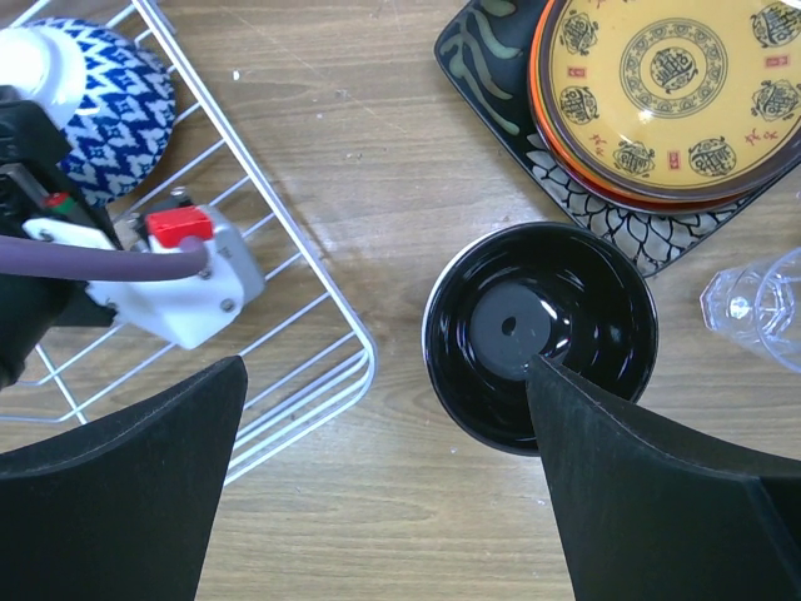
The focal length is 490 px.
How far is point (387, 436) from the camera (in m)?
0.327
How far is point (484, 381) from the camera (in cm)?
27.7
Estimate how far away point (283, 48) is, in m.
0.325
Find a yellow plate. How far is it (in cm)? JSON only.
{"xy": [673, 97], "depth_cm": 26.7}
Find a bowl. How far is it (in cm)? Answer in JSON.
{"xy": [546, 288], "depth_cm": 27.5}
